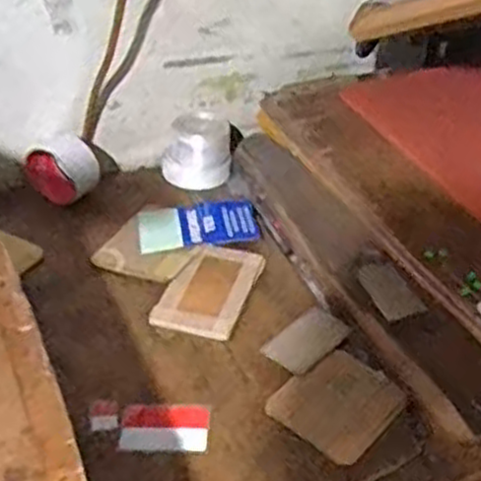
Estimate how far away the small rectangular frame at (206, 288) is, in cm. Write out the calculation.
Opposite edges: (230, 248), (186, 334)
Real span: about 11.1 cm
Span in pixels = sqrt((230 - 186)^2 + (334 - 248)^2) = 97 px
Focal length: about 780 px
Distance from the camera = focal length * real span / span in pixels = 780 * 11.1 / 97 = 89.3 cm
